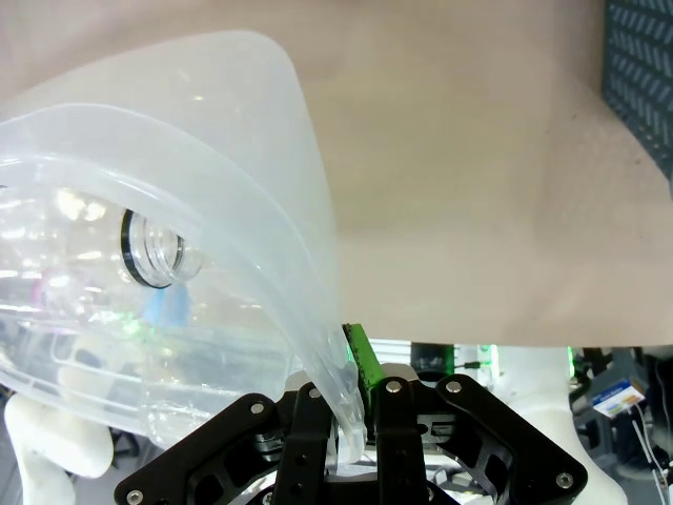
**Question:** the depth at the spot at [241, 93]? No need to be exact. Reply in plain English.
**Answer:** The spot at [241, 93] has a depth from the camera of 25 cm.

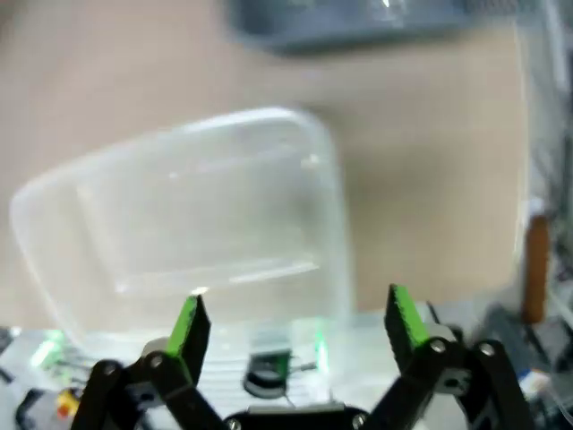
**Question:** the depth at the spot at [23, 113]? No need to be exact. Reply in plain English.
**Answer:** The spot at [23, 113] has a depth from the camera of 31 cm.

